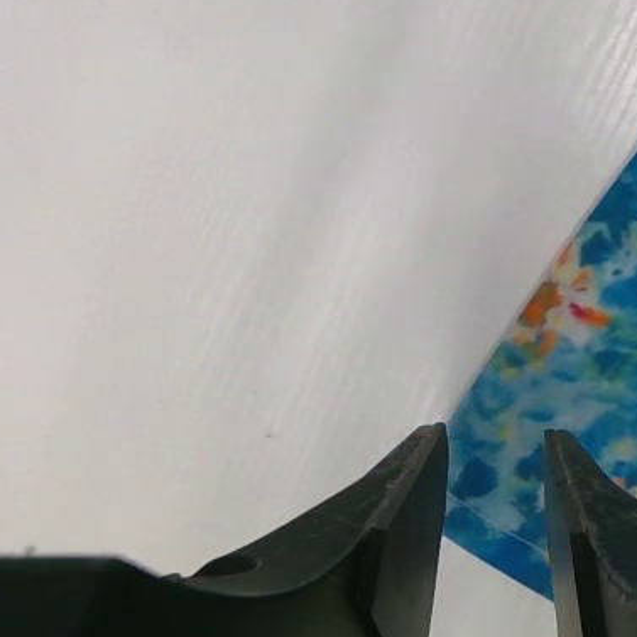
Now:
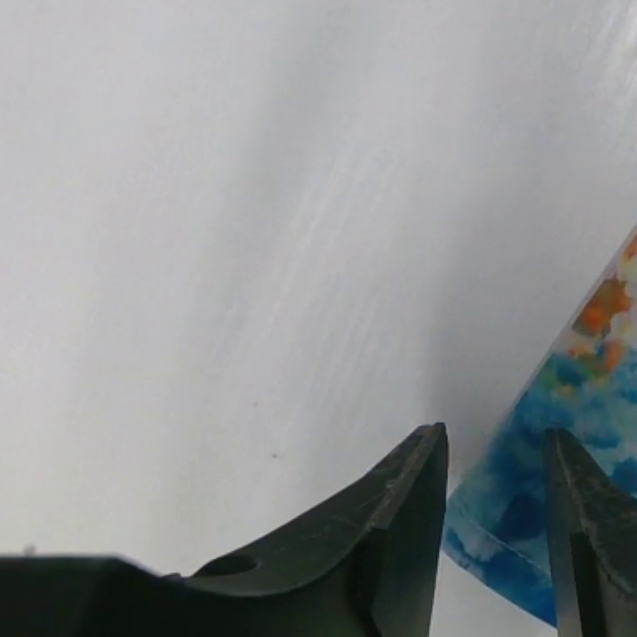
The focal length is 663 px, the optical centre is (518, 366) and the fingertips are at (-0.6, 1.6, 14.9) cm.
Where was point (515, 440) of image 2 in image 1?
[470, 414]
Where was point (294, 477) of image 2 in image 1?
[285, 454]
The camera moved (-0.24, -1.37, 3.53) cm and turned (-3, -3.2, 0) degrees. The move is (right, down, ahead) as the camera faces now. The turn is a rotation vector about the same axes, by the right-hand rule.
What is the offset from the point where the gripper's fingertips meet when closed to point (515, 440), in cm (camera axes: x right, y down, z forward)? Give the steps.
In image 1: (470, 414)
Lens distortion: small
Corrected for the turn = (470, 414) rotated by (3, 3.2, 0) degrees = (507, 379)
Shift in y = 379 - 440 = -61 px
Pixels from centre = 379 - 366 = 13 px
Depth = (focal length * move down - pixels from centre * move ahead) / shift = (663 * (-1.37) - 13 * 3.53) / (-61) = (-908.31 - 45.89) / (-61) = -954.2 / (-61) = 15.6 cm
Right of the camera = (x - centre x) * depth / focal length = (515 - 518) * 15.6 / 663 = -0.1 cm
Down from the camera = (y - centre y) * depth / focal length = (440 - 366) * 15.6 / 663 = 1.7 cm
From the fingertips = (right, down, depth) - fingertips = (-0.1, 1.7, 15.6) - (-0.6, 1.6, 14.9) = (0.5, 0.1, 0.7) cm
Would closing now pinch that exact spot? yes
